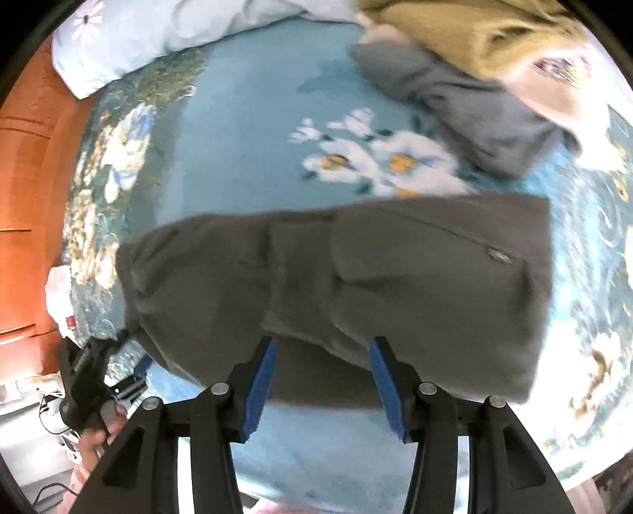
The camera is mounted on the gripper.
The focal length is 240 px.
Estimate the real-world distance between the point at column 337, row 463 and the point at column 353, row 460.
I get 1.0 inches.
Tell me the distance from the viewpoint to the point at column 152, row 407.
Approximately 2.5 inches.
Find the depth of the point at column 337, row 463.
Its depth is about 10.6 inches.
how far away is the point at column 152, row 407 from the point at column 242, row 128
Somewhere around 12.4 inches.
